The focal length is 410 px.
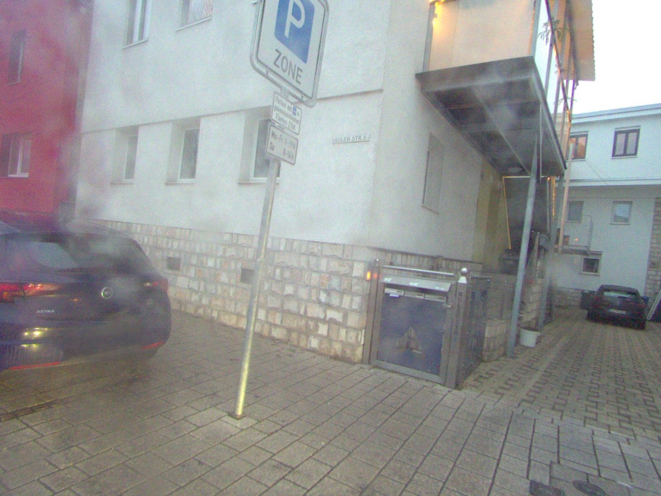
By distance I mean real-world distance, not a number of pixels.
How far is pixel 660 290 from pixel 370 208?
19946mm

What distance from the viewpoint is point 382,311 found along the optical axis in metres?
5.35

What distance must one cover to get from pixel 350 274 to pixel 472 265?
16.9 ft

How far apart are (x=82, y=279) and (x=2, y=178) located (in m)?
11.2

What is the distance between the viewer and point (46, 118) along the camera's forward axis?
10.3 m

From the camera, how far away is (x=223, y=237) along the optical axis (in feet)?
22.1

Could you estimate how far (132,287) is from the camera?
141 inches

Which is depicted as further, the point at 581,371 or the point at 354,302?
the point at 581,371

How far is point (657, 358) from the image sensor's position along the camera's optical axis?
9.44m

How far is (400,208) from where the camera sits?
595 cm

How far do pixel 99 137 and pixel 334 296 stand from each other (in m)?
7.05

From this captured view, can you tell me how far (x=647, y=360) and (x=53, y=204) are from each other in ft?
46.7

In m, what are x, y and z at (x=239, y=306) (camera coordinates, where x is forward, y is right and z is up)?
(6.45, -1.46, -0.91)

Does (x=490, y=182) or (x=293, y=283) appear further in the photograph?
(x=490, y=182)

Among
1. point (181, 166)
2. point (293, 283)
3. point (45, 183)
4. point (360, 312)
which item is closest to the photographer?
point (360, 312)

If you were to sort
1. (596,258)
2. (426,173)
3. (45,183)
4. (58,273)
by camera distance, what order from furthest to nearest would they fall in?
1. (596,258)
2. (45,183)
3. (426,173)
4. (58,273)

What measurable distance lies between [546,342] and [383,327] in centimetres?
562

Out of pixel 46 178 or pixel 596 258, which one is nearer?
pixel 46 178

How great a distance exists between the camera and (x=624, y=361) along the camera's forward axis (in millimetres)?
8388

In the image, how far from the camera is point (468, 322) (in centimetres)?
486

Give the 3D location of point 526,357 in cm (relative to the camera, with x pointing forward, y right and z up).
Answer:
(724, 342, -185)

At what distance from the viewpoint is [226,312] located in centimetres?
657

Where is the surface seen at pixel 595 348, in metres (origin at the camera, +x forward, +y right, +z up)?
(9.74, 6.17, -2.25)
